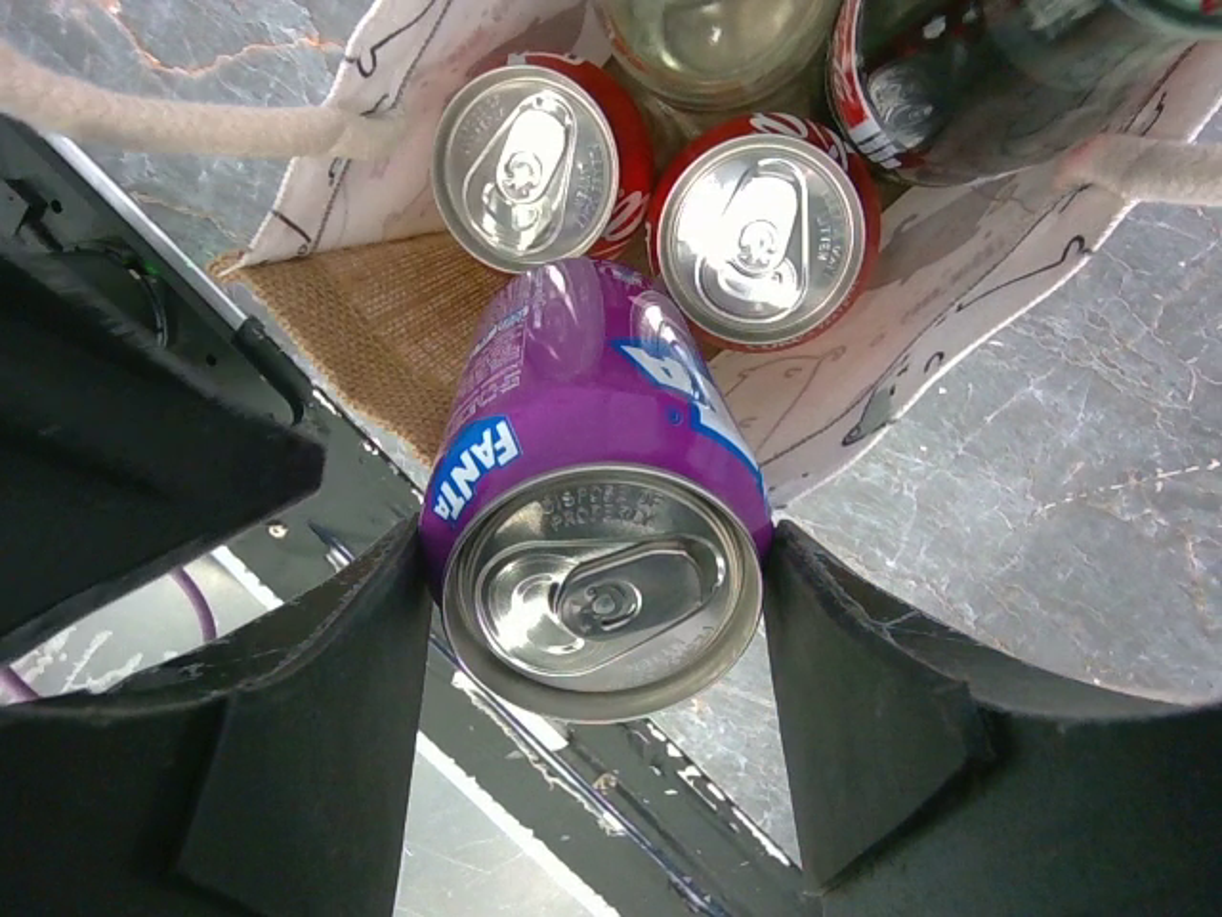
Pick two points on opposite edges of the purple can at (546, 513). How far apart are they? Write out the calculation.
Actual size ≈ 5.9 cm
Opposite edges: (428, 573), (732, 421)
Apparent size = √((732 − 428)² + (573 − 421)²) = 340 px
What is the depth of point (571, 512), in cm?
11.6
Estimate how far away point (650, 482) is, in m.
0.115
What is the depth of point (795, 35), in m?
0.182
